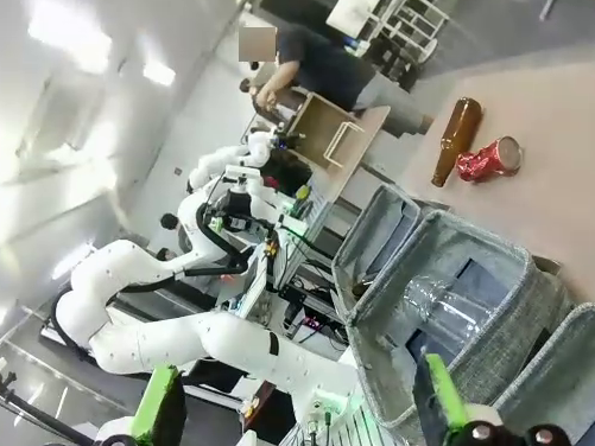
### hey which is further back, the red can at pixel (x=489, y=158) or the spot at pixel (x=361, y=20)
spot at pixel (x=361, y=20)

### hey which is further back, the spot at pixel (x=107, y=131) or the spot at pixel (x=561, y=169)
spot at pixel (x=107, y=131)

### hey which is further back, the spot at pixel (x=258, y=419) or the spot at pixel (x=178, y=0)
spot at pixel (x=178, y=0)

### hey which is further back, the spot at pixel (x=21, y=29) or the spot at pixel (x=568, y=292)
spot at pixel (x=21, y=29)

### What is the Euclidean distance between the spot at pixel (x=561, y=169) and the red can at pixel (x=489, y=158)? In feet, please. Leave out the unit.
0.4

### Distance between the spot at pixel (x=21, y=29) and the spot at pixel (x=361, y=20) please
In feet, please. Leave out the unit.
11.2

